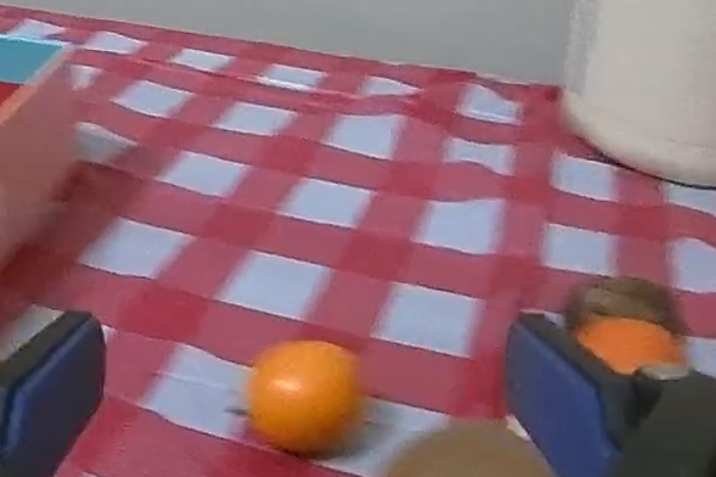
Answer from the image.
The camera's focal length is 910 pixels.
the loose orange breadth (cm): 3.4
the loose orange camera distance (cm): 23.4
